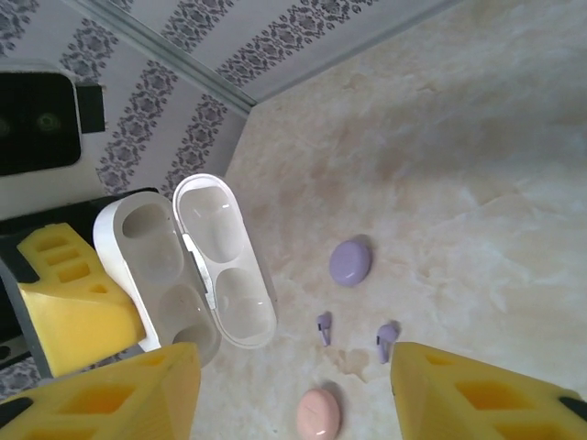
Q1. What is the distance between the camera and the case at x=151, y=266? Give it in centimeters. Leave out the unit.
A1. 11

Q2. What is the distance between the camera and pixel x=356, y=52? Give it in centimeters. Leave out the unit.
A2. 58

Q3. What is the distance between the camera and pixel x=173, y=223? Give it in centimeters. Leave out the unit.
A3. 11

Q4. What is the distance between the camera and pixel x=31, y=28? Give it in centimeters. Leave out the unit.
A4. 67

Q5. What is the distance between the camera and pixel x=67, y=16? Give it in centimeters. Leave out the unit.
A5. 70

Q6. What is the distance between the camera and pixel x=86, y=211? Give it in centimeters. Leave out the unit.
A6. 16

